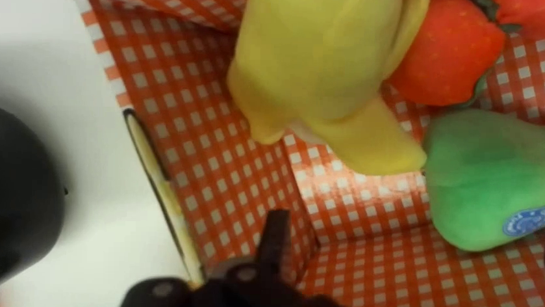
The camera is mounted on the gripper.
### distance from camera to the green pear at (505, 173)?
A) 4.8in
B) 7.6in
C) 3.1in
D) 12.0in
B) 7.6in

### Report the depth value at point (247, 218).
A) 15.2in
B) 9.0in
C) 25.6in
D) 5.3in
B) 9.0in

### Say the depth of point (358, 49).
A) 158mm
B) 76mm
A) 158mm

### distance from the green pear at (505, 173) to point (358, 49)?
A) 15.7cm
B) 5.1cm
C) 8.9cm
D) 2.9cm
C) 8.9cm

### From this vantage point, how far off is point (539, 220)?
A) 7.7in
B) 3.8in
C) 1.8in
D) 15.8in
A) 7.7in

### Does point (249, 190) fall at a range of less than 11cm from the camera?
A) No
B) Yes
A) No

